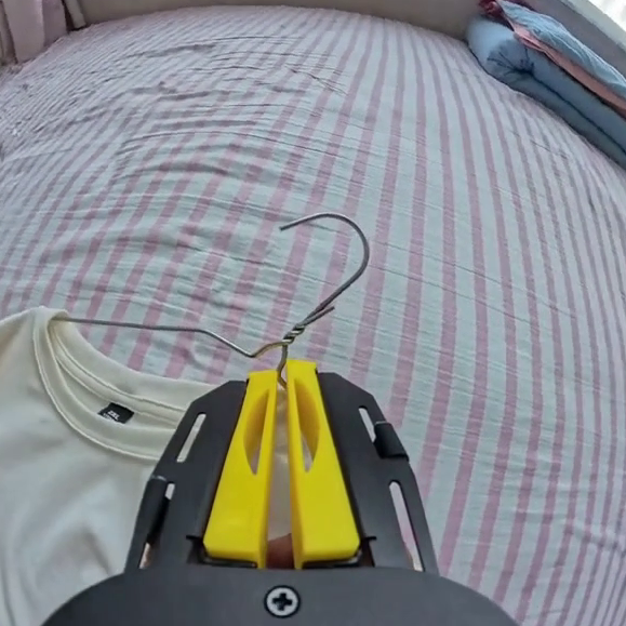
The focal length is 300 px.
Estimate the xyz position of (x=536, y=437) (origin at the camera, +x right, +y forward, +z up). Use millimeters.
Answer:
(200, 210, -98)

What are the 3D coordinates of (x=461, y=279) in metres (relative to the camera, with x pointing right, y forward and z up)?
(0.136, 0.265, 0.034)

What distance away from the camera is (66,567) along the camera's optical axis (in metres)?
0.124

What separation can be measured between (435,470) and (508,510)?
82mm

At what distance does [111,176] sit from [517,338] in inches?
18.16

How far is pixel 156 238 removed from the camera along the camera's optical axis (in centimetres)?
25.5

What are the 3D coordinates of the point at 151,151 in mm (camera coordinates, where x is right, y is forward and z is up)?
(-185, 308, 201)

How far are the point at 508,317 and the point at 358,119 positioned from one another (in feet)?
0.973

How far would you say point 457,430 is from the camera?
0.207 meters

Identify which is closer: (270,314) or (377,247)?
(270,314)

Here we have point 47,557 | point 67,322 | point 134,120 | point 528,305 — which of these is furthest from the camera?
point 134,120

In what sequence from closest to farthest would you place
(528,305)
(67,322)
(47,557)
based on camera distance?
(47,557) → (67,322) → (528,305)

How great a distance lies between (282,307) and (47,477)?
0.785 feet

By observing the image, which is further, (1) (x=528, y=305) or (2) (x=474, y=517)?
(1) (x=528, y=305)

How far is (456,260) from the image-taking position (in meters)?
0.274

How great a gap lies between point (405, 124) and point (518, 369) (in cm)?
33.1

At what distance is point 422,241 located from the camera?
27.7cm

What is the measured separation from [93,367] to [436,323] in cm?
28.1

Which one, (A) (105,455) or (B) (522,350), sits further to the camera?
(B) (522,350)

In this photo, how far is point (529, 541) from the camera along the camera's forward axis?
0.171m

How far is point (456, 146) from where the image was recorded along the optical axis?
36.2 centimetres

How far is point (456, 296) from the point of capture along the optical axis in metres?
0.255

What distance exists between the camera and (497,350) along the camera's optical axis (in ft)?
0.782
